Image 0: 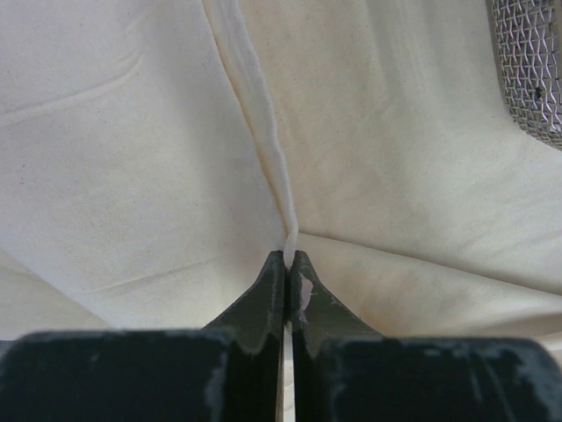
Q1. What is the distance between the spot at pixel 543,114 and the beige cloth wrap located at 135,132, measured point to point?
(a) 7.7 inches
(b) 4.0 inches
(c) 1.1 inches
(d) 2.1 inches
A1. a

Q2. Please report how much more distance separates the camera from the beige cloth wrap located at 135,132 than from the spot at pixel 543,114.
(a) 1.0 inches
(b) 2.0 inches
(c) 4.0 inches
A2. b

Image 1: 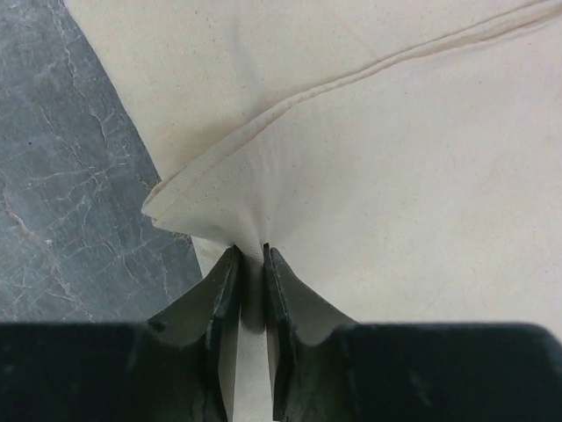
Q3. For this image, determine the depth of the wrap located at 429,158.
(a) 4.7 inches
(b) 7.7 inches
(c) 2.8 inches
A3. b

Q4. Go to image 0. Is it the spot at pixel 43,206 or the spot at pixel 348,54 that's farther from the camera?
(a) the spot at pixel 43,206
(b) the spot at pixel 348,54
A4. a

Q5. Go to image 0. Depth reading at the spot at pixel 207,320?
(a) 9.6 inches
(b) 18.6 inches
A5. a

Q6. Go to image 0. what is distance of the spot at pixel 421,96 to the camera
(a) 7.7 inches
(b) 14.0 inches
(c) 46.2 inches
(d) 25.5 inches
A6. a

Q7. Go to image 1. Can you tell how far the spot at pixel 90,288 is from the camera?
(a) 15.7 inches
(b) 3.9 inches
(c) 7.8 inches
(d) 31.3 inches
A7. c

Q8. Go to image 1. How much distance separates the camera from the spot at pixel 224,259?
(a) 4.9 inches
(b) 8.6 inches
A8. a

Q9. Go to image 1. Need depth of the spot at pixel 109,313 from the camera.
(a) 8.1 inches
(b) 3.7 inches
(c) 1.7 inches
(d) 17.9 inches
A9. a

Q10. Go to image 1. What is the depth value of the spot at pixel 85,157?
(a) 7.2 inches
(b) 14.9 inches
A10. a

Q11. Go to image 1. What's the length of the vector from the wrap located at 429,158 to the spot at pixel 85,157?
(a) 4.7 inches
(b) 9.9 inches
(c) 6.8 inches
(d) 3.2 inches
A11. c

